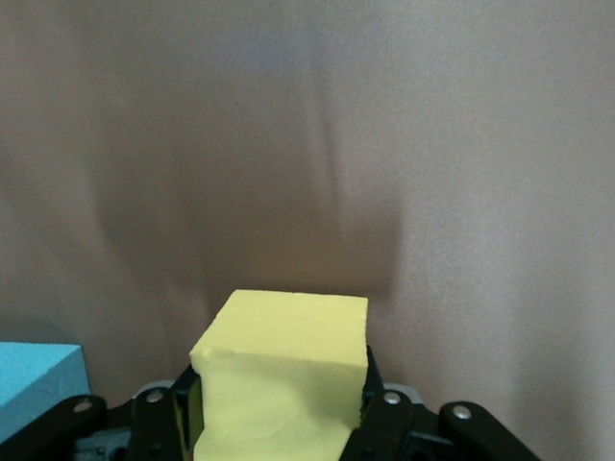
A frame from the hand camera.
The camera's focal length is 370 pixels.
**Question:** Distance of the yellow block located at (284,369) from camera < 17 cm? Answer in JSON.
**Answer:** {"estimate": true}

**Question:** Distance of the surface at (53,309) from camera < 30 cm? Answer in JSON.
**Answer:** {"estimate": true}

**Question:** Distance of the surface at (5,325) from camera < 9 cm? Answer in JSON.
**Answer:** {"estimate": false}

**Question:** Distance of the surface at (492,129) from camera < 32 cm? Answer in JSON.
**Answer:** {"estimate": true}

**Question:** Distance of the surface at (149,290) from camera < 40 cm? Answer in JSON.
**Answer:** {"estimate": true}

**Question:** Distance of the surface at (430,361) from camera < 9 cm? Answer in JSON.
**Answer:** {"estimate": false}

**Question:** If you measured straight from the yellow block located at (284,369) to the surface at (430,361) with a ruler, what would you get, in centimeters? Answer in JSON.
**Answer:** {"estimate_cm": 9.3}

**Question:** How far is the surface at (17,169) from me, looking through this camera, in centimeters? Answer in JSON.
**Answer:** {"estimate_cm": 18.3}

